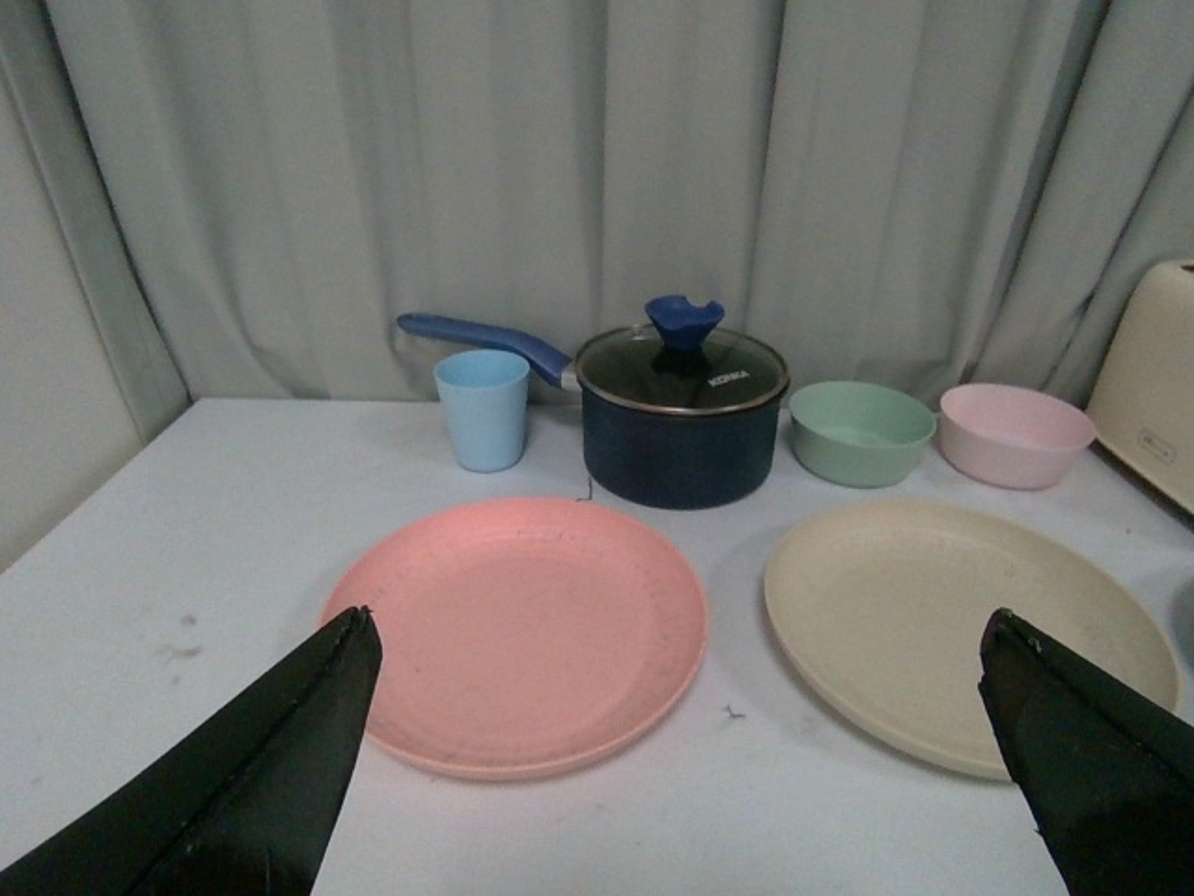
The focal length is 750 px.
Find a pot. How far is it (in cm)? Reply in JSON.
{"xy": [698, 368], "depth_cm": 57.4}
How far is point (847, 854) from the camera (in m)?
0.340
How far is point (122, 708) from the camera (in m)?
0.416
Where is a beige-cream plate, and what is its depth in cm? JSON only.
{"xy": [885, 588], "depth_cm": 48.5}
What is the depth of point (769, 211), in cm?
59.1
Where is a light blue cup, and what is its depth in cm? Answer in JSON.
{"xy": [499, 402], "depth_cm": 59.1}
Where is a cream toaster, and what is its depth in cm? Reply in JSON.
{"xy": [1142, 400], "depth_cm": 60.5}
